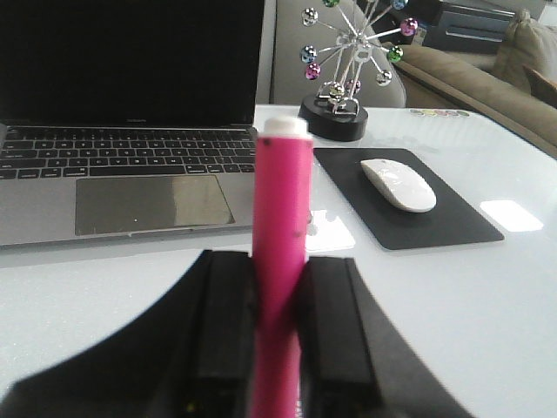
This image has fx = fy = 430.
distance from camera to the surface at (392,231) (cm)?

around 45.9 cm

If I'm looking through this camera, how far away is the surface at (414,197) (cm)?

around 48.9 cm

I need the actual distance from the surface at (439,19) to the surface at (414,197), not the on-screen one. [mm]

around 1464 mm

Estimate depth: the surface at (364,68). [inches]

around 33.6 in

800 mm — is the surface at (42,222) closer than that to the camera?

yes

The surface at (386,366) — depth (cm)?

around 7.4 cm

